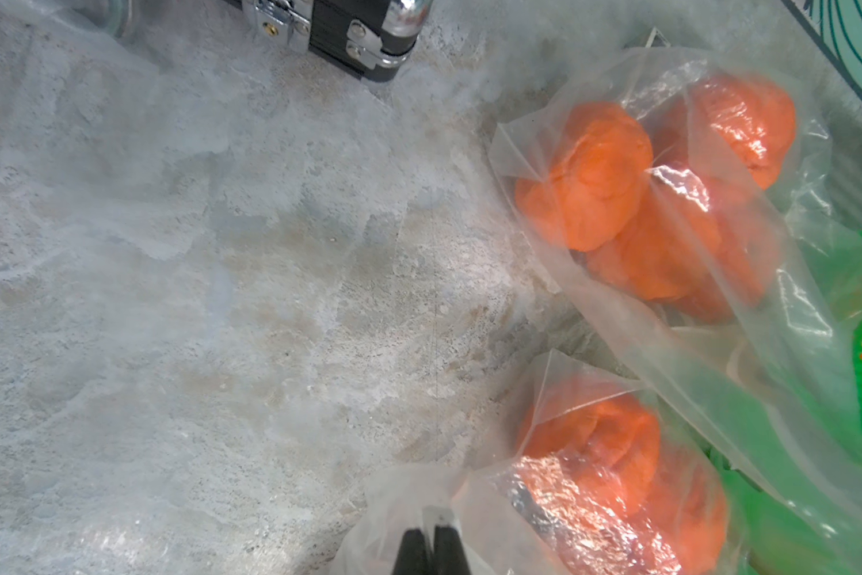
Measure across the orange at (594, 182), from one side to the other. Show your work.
Physical size ≈ 4.9 cm
Opposite edges: (555, 152), (634, 212)
Size in the image = √((634 − 555)² + (212 − 152)²) = 99 px
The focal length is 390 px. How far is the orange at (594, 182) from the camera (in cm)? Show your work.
Distance = focal length × physical size / size in the image = 390 × 4.9 / 99 = 19.3 cm
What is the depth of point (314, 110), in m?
0.188
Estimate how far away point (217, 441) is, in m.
0.183
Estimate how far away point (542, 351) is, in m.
0.244
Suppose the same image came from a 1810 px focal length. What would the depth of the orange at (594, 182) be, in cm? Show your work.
Distance = focal length × physical size / size in the image = 1810 × 4.9 / 99 = 89.6 cm
